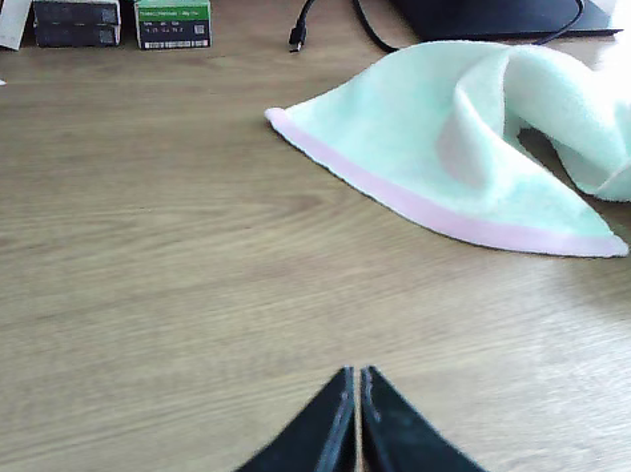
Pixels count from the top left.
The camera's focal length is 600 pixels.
Operator: Please estimate how far point x=201, y=113 lies from the tea towel at x=459, y=141. (in cm) Round it. Say it as you would aloud.
Robot: Sixteen centimetres.
Operator: How far off is the tea towel at x=459, y=141 from whoever took this picture (cm)? Round it. Say it as you would aloud.
Robot: Thirty-three centimetres.
Operator: I want the depth gap: how far behind point x=558, y=375 is point x=65, y=180 (cm)? Round it. Say it as you would aloud.
Robot: Eight centimetres.
Operator: How far into the scene is point x=83, y=232, counting from the camera (cm)? Round it. Say it as you would aloud.
Robot: Thirty centimetres.
Operator: Give me the depth of point x=201, y=113. (in cm) Round it. Say it as you would aloud.
Robot: Thirty-nine centimetres.
Operator: depth of point x=429, y=200
(in cm) Round it. Say it as you would aloud.
Robot: Thirty-three centimetres.
Operator: What's the distance to point x=332, y=142 from the camera position (cm)? Round it. Say it as you would aloud.
Robot: Thirty-seven centimetres.
Operator: What distance separates point x=290, y=172 from point x=558, y=375 (cm)? Round it. Say it as you would aloud.
Robot: Eighteen centimetres.
